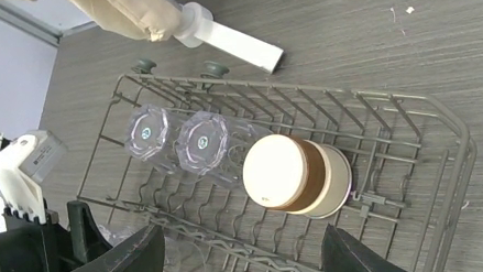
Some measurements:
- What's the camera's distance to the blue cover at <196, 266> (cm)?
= can't see any blue cover
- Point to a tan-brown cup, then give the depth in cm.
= <297, 176>, 36.2 cm
